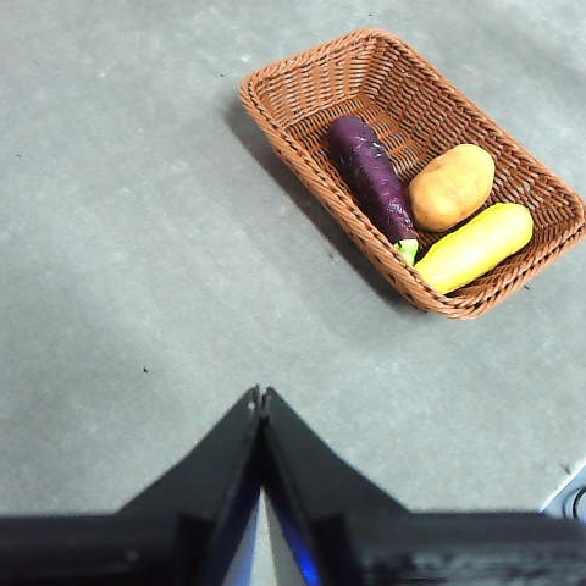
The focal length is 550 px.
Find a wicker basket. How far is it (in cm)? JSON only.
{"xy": [366, 73], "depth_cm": 58.4}
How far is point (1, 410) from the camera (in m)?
0.391
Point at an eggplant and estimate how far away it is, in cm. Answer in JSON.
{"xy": [358, 155], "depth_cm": 49.6}
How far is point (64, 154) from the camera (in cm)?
51.5
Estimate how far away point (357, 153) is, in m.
0.498
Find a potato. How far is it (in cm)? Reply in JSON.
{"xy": [453, 183], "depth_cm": 46.5}
